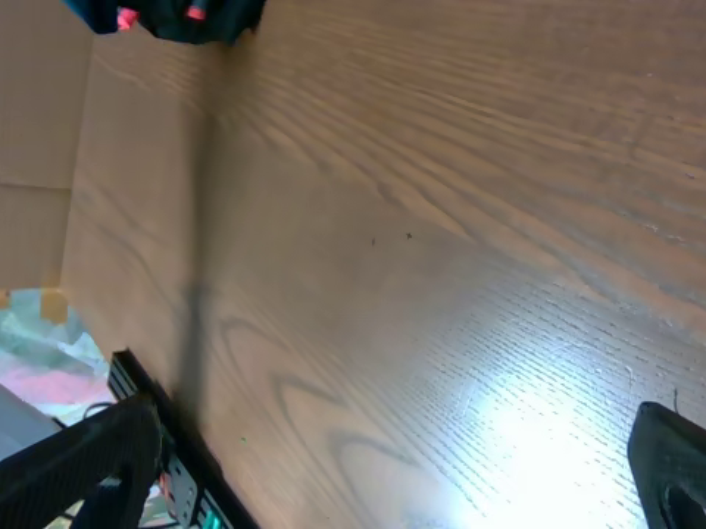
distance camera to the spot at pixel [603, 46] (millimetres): 271
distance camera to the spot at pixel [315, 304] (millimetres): 455
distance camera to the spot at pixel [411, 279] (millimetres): 374
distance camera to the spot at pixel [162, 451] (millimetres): 629
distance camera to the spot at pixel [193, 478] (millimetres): 577
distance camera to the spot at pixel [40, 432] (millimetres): 515
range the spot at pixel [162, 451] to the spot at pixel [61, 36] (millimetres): 718
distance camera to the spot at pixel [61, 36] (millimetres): 856
